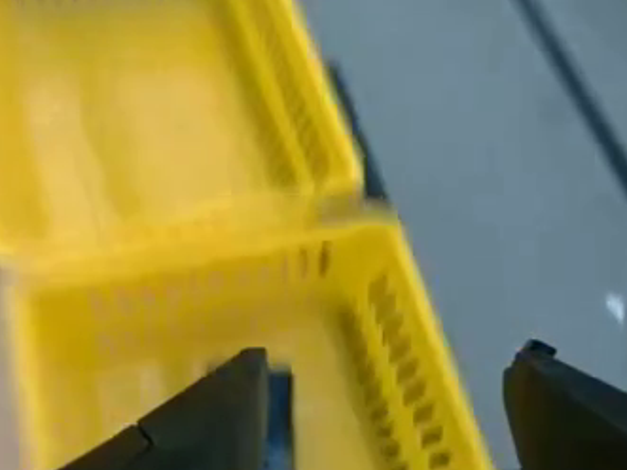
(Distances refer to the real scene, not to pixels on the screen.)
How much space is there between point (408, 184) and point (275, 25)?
109.1 centimetres

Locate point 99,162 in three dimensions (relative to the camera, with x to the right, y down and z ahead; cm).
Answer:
(-8.2, -2.8, 24.3)

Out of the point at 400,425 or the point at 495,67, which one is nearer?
the point at 400,425

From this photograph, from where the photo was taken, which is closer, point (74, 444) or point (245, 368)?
point (245, 368)

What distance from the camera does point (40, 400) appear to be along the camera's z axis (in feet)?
0.510

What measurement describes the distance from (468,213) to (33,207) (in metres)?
1.183

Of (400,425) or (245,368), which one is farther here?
(400,425)

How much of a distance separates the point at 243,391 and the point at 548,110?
1.605 metres

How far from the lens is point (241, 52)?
0.274 metres

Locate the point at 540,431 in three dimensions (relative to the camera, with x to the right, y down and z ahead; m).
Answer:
(0.034, 0.029, 0.090)

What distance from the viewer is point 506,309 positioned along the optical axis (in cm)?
122.5

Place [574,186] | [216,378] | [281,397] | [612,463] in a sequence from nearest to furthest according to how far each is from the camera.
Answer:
[612,463] < [216,378] < [281,397] < [574,186]

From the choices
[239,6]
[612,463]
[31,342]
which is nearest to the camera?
[612,463]

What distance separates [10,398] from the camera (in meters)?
0.196

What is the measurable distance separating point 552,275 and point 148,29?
118.3cm

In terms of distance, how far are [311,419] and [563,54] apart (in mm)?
1693

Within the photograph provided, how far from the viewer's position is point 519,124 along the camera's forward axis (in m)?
1.494

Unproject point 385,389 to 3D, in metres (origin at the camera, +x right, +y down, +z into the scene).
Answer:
(0.025, 0.053, 0.210)

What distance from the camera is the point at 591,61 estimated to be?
5.549ft

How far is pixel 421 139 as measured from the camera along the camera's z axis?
4.555 feet

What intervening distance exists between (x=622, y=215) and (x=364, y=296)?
1.412 meters

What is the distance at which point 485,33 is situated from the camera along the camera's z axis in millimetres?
1629

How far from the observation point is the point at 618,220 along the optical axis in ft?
4.689
